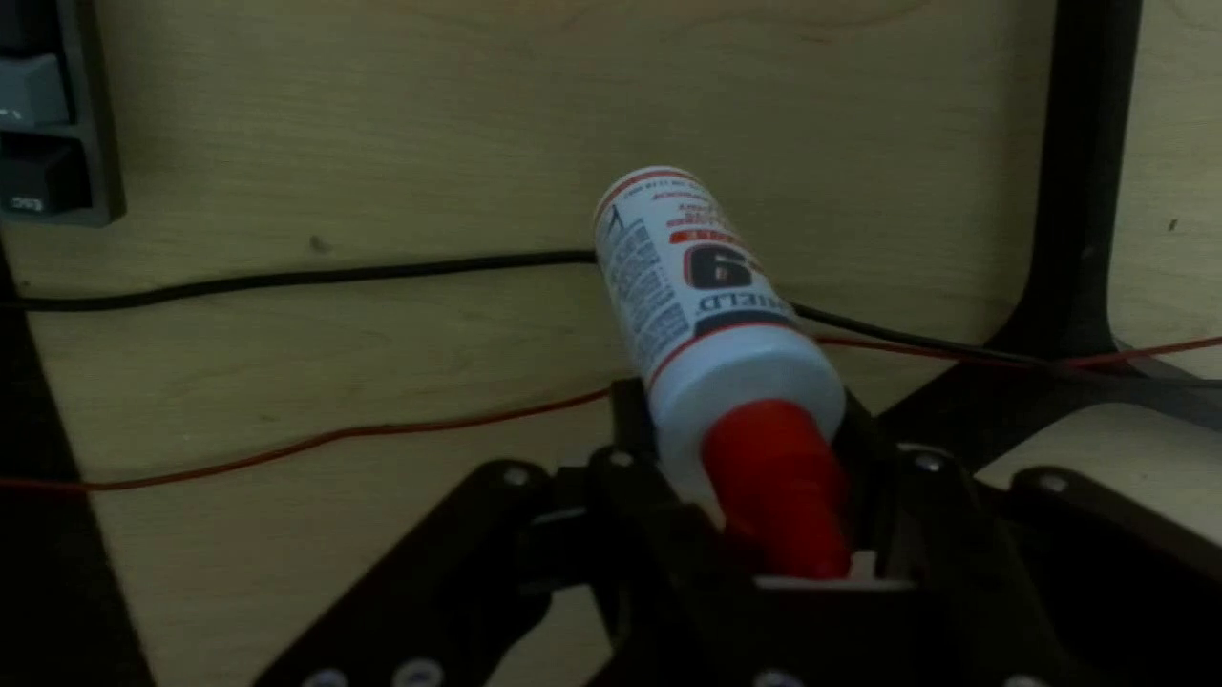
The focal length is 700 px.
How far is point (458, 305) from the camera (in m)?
0.27
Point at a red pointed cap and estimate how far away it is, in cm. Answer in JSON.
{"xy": [774, 470], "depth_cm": 13.2}
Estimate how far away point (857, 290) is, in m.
0.29
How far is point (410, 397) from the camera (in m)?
0.29
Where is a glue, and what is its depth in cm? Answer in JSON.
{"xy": [740, 378], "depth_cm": 14.1}
